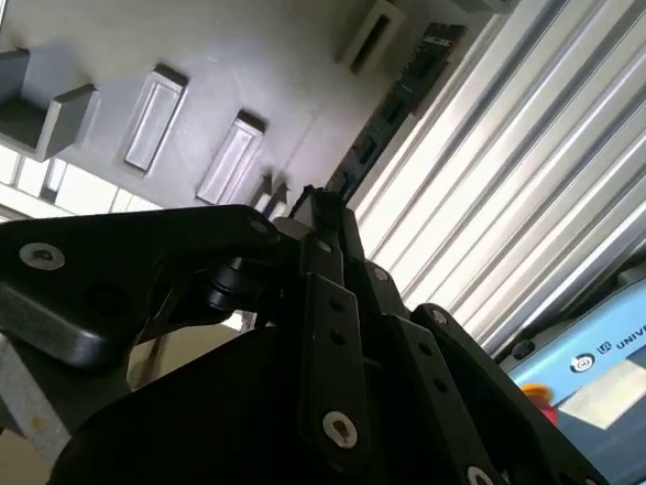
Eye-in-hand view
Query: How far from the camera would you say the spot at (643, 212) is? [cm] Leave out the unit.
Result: 29.6
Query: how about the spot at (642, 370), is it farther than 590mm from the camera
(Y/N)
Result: N.
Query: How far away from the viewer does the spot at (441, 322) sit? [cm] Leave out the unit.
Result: 11.4
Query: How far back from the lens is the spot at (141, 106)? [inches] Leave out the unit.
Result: 8.7
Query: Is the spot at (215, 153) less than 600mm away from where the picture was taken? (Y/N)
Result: Y.
